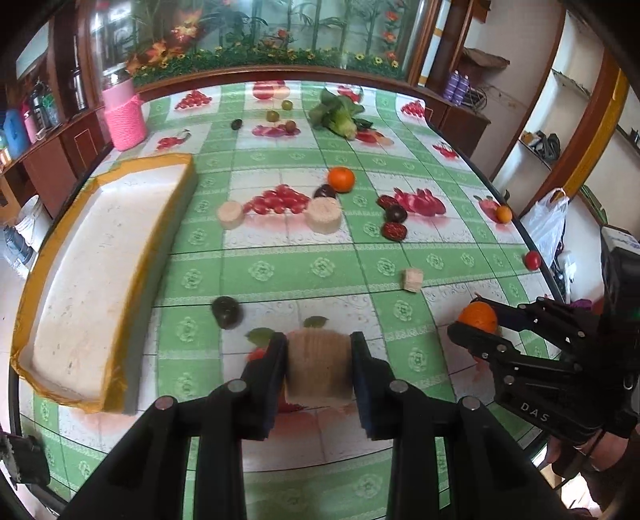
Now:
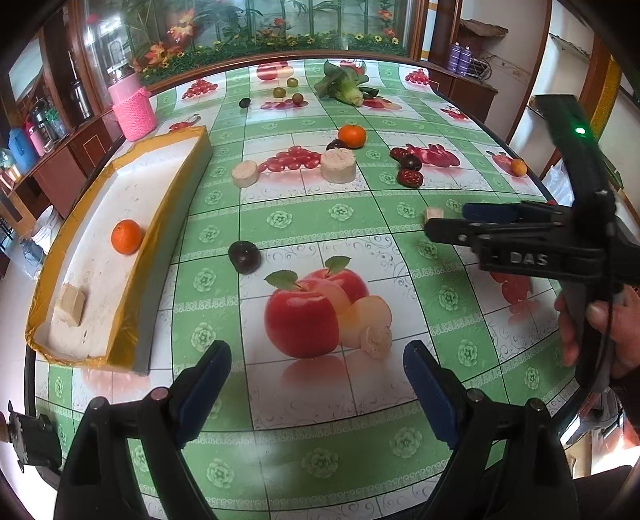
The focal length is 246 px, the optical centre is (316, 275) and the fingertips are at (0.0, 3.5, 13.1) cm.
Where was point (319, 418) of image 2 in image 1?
[292, 464]
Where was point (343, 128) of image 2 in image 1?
[332, 170]
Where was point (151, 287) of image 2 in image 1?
[137, 331]
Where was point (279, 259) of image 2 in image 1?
[259, 315]
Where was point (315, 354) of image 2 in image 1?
[290, 409]
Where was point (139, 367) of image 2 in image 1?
[128, 409]
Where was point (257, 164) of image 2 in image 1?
[242, 204]
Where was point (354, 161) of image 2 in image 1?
[340, 212]
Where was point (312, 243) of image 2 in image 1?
[291, 301]
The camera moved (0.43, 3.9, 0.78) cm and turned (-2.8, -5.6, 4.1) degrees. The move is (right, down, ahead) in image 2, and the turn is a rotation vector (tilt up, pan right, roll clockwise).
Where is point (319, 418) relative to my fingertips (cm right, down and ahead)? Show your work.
In image 1: (292, 464)
Lens distortion: too large to triangulate
Estimated depth ~ 13.8 cm
Right of the camera ~ 0.2 cm
Down from the camera ~ 9.1 cm
From the fingertips = (right, down, depth) - fingertips = (0.2, 9.1, 13.8) - (0.0, 3.5, 13.1) = (0.2, 5.6, 0.7) cm
Between the fingers? no
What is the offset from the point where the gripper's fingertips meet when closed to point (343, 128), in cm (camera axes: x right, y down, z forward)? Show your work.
In image 1: (332, 170)
Lens distortion: too large to triangulate
Estimated depth ~ 26.6 cm
Right of the camera ~ 3.3 cm
Down from the camera ~ -18.3 cm
From the fingertips = (right, down, depth) - fingertips = (3.3, -18.3, 26.6) - (0.0, 3.5, 13.1) = (3.3, -21.8, 13.5) cm
Between the fingers? no
